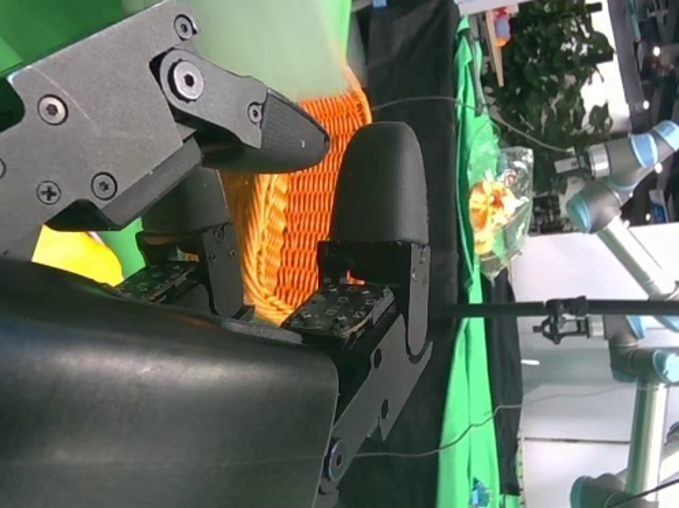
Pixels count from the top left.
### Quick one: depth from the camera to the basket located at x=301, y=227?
531 mm

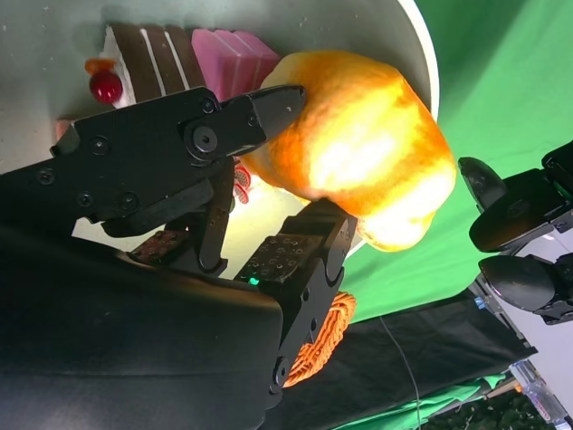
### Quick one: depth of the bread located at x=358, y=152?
117 mm

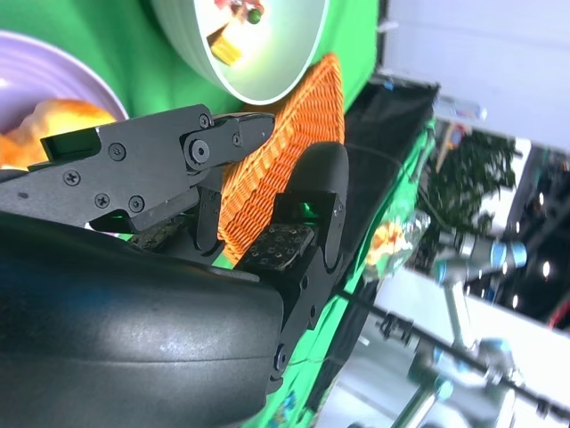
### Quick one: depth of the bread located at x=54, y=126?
222 mm

